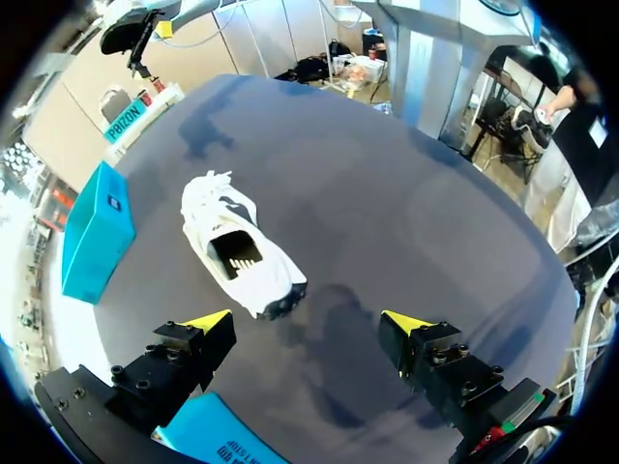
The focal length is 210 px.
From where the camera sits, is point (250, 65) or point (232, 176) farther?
point (250, 65)

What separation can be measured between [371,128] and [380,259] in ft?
0.95

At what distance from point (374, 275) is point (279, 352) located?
0.17 metres

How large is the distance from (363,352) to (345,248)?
0.486ft

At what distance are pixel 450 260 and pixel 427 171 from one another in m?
0.17

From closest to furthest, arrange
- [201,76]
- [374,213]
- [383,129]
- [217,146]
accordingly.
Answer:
[374,213], [383,129], [217,146], [201,76]

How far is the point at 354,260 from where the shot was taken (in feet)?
0.93

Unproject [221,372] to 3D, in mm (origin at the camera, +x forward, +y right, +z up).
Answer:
(244, -134, -210)

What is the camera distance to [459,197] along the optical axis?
0.953ft

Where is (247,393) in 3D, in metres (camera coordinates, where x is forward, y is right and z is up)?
(0.227, -0.090, -0.233)

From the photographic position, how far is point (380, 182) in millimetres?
326

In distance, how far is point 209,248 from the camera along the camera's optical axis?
0.22 m

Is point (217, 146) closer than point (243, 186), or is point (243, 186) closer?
point (243, 186)

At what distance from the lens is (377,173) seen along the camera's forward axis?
1.093 ft

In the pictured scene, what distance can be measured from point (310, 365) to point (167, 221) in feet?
1.32

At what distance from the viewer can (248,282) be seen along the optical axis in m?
0.18

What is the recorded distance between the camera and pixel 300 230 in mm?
314

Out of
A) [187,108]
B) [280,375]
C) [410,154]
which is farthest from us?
[187,108]

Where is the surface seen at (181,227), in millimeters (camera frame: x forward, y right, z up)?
(362, -260, 19)

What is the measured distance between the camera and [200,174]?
41.2cm

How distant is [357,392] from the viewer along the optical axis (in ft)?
0.69

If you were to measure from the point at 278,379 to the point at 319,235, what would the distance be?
0.22m

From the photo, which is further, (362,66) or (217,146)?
(362,66)
